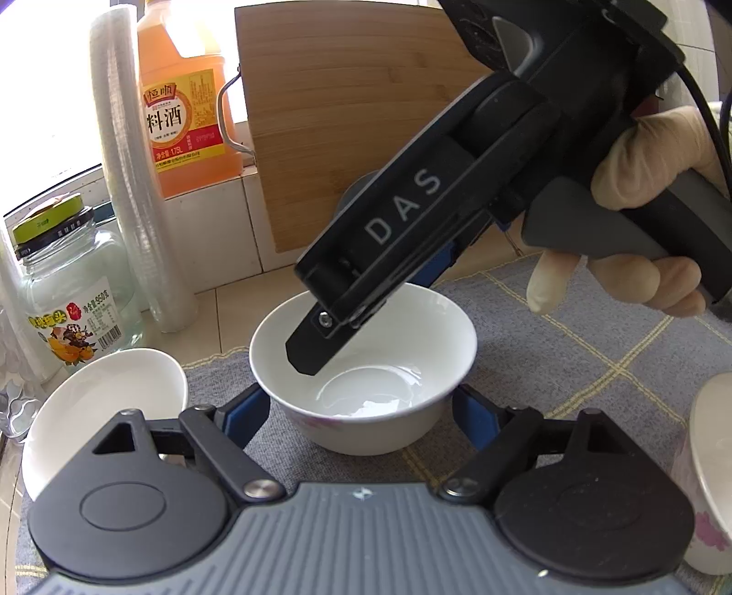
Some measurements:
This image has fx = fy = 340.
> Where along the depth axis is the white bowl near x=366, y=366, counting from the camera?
approximately 0.206m
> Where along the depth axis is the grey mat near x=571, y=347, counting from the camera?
approximately 0.211m
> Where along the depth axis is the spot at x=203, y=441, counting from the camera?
approximately 0.077m
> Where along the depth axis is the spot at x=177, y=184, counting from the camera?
approximately 0.286m
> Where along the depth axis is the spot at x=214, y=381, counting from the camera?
approximately 0.215m
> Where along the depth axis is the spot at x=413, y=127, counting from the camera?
approximately 0.279m
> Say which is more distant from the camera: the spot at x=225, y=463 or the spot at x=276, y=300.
the spot at x=276, y=300
